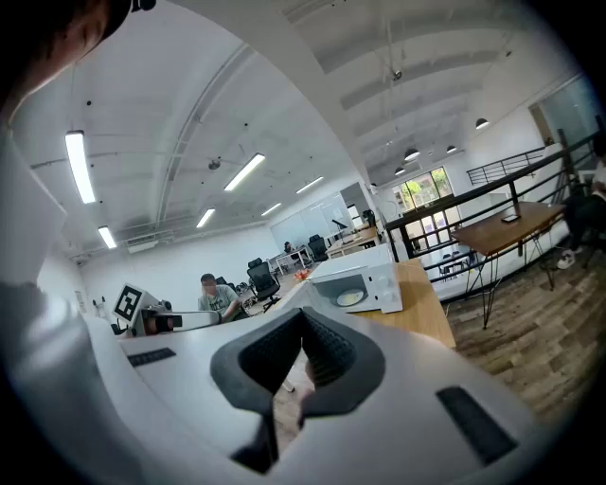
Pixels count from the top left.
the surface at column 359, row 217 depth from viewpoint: 5.3 metres
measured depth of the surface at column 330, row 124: 1.2 metres
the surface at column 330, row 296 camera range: 0.9 metres
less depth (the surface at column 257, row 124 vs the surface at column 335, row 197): The surface at column 257, row 124
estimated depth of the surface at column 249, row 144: 2.8 metres
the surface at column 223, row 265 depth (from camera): 4.8 metres
